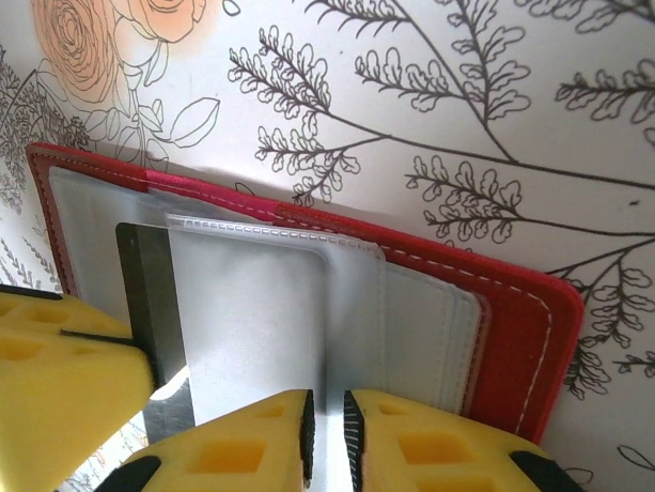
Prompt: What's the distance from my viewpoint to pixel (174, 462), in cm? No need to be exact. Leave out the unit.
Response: 6

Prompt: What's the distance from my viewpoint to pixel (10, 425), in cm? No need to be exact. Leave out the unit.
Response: 8

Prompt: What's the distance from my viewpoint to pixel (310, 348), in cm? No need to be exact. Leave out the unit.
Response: 9

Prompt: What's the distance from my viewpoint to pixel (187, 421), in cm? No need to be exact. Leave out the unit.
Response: 13

